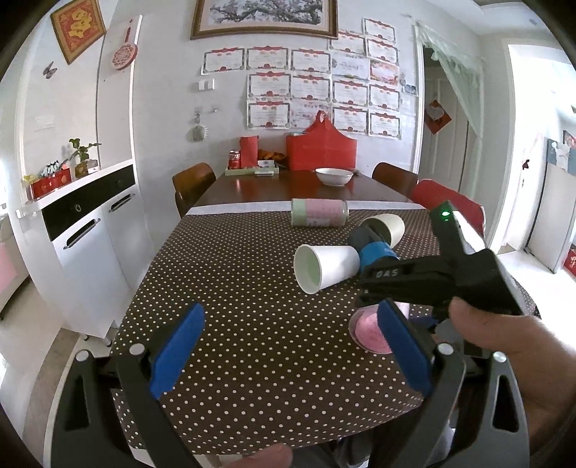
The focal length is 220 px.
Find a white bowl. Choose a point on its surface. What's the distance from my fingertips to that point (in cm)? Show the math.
Where the fingertips would meet: pixel (289, 298), depth ≈ 13.1 cm
White bowl: pixel (334, 178), depth ≈ 90.1 cm
Ahead = object depth − fingertip depth = 90.1 − 13.1 = 77.0 cm
Right of the fingertips ≈ 19.3 cm
Down from the fingertips ≈ -30.1 cm
Distance = √(ahead² + right² + down²) = √(77.0² + 19.3² + (-30.1)²) = 84.9 cm
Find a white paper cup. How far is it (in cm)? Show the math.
Position in the image: (320, 267)
Opposite edges: (326, 246), (326, 287)
Apparent span = 287 − 246 = 41 px
Real span ≈ 6.0 cm
Distance from the camera = focal length × real span ÷ apparent span = 220 × 6.0 ÷ 41 = 32.2 cm
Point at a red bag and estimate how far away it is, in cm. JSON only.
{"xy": [323, 147], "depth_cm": 119.8}
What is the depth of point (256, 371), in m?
0.213
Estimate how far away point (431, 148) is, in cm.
204.4
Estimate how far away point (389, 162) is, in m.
1.499
